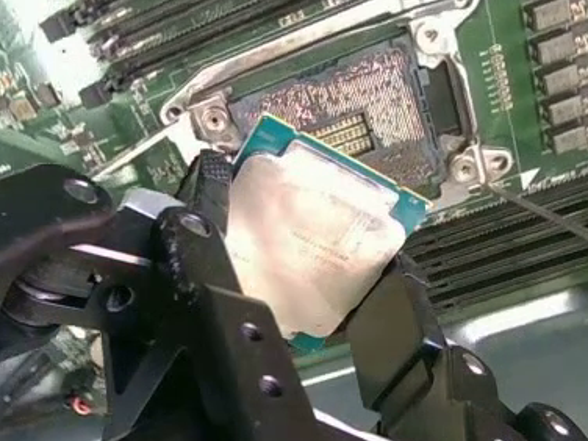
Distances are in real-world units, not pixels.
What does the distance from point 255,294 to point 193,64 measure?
8.4 centimetres

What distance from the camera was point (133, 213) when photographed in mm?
115

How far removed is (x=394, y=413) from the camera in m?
0.119

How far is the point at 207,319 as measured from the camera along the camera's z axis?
0.274ft

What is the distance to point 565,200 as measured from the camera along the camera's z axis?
8.73 inches

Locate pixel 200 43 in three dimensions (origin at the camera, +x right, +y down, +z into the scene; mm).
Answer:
(-28, -53, 190)

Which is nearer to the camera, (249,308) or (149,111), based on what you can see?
(249,308)

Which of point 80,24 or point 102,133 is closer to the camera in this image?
point 80,24

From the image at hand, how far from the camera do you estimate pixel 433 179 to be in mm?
212

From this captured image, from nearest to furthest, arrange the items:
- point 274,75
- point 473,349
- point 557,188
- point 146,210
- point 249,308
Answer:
point 249,308 < point 146,210 < point 274,75 < point 557,188 < point 473,349

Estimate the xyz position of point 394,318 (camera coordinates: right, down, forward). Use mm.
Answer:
(22, 21, 136)

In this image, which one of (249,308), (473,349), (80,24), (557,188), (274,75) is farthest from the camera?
(473,349)

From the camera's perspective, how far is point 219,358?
77 mm

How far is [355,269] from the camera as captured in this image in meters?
0.147

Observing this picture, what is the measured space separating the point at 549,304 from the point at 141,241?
187mm

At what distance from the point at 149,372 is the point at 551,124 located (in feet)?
0.526

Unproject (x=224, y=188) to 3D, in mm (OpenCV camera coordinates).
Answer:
(-15, -7, 131)

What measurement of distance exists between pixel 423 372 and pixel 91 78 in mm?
137

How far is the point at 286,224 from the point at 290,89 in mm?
69

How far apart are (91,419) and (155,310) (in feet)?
0.676

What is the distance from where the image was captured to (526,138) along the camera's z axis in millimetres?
212

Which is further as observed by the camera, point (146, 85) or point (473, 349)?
point (473, 349)

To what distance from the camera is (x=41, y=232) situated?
0.287ft
